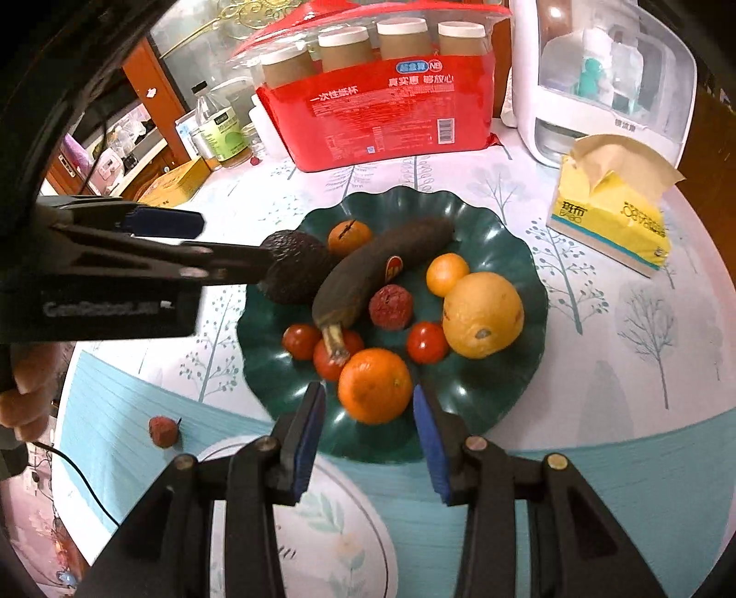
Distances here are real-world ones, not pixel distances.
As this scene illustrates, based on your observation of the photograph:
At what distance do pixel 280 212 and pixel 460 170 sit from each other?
0.752 feet

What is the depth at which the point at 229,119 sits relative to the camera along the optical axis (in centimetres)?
37.1

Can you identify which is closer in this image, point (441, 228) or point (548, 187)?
point (441, 228)

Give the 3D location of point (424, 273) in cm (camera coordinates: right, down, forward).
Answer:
(4.5, -3.5, 22.2)

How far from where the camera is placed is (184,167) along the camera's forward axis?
431mm

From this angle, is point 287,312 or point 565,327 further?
point 287,312

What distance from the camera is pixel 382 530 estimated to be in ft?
0.471

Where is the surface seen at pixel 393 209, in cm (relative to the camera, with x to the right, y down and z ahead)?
(2.3, -10.3, 25.7)

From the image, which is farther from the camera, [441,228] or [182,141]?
[182,141]

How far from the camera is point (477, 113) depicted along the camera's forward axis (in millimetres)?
261

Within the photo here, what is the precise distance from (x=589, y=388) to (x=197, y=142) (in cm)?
69.9

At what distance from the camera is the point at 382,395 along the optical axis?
0.150m

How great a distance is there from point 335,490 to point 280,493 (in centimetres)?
11.9

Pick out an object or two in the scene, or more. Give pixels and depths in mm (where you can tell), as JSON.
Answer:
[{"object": "blackened banana", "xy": [382, 267], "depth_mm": 201}, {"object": "yellow tissue box", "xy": [612, 216]}, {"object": "small orange", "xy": [375, 384], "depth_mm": 151}, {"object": "white floral plate", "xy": [331, 529], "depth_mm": 148}, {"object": "lychee", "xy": [390, 307], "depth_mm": 185}, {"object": "dark green scalloped plate", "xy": [502, 239], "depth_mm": 206}]

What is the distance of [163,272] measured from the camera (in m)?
0.067

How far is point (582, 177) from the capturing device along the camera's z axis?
184 mm

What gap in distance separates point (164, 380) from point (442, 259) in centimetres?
29.5

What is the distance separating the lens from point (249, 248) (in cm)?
12.1
